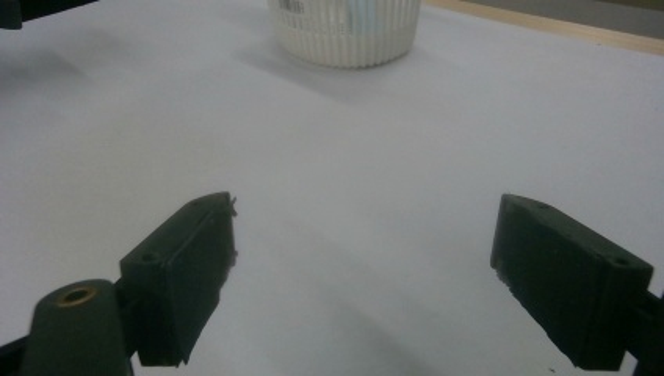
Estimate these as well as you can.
Question: Between pixel <663, 259> and pixel <624, 292>, which is nearer the lens?
(a) pixel <663, 259> (b) pixel <624, 292>
Answer: b

Question: what is distance of pixel <218, 52> to the camera
(a) 69.8 cm (b) 9.7 cm (c) 36.1 cm (d) 18.7 cm
Answer: c

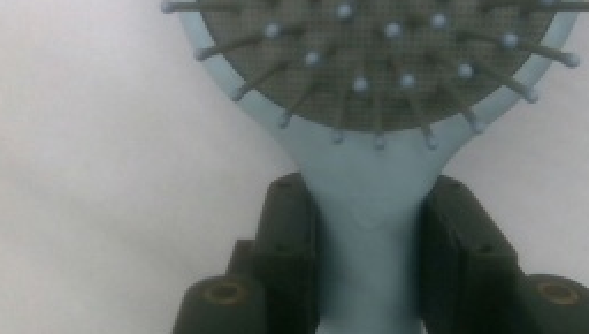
Question: Between pixel <297, 51> and pixel <106, 199>, which is nearer the lens?
(a) pixel <297, 51> (b) pixel <106, 199>
Answer: a

Question: what is distance of pixel <302, 325> to the camera
(a) 4.9 cm (b) 7.5 cm
Answer: b

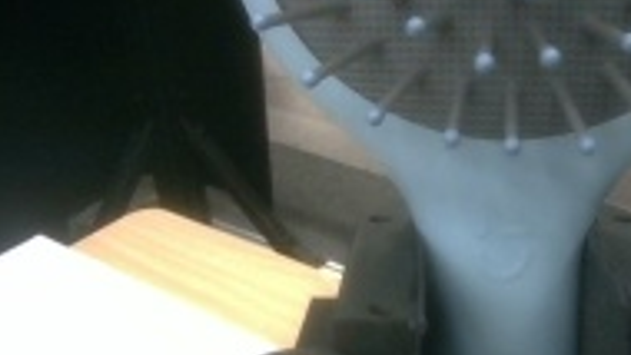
Question: Between pixel <337, 180> and pixel <496, 293>, which is nearer the lens?
(a) pixel <337, 180> (b) pixel <496, 293>
Answer: b

Question: what is distance of pixel <1, 170> to the camera
(a) 66.3 cm (b) 197.7 cm (c) 95.4 cm (d) 137.3 cm
Answer: d

